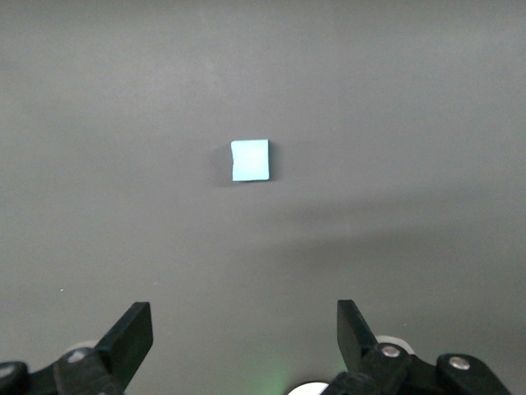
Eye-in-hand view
For this image, determine the depth of the small light sky-blue foam-like cube seen at (249, 152). Give it in inches.
20.2 inches
What's the minimum gripper opening that fits around the small light sky-blue foam-like cube seen at (249, 152)? Give it in inches.
2.2 inches
